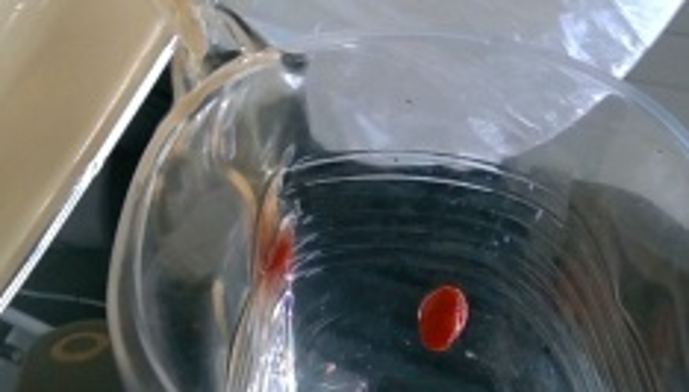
Looking at this photo, what's the depth of pixel (78,184)? I need it in centimeters. -> 12.3 cm
distance from camera to pixel (125,113)? I need it in centimeters. -> 12.2 cm
the depth at pixel (48,213)? I need it in centimeters. -> 11.9 cm
Is it the case that pixel (116,346) is closer to the camera than pixel (10,151)? (yes/no) -> yes
